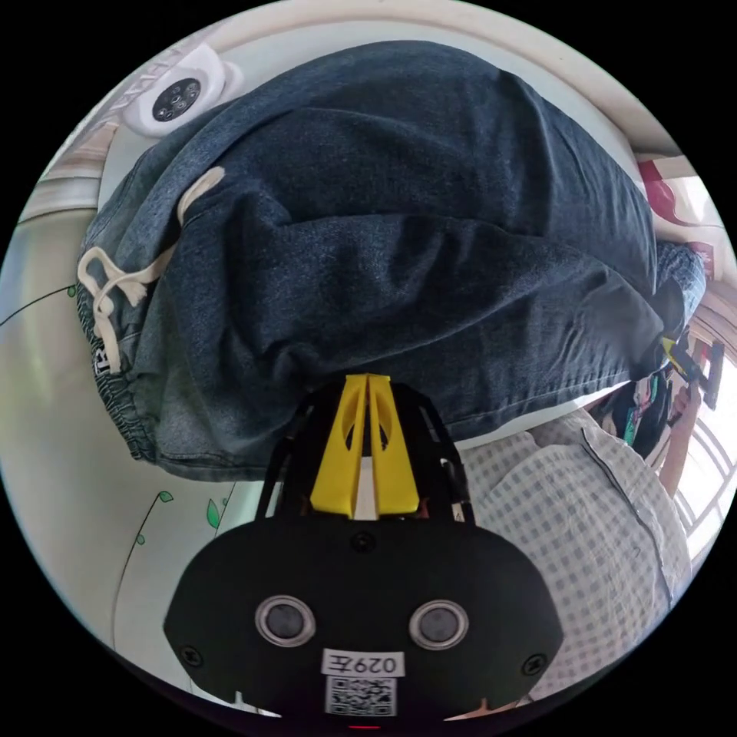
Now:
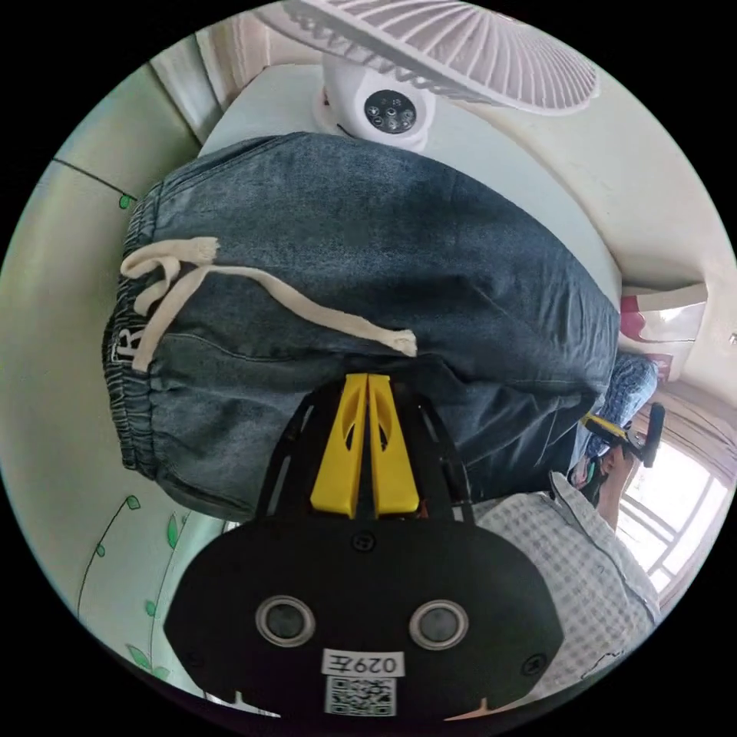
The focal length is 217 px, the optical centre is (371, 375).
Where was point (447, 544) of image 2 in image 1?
on the gripper
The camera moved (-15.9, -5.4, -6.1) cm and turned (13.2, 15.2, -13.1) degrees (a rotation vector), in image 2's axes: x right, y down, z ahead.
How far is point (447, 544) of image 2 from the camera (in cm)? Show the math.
Same point in image 1: it moves with the camera, so can't triangulate
Depth ~ 4.5 cm
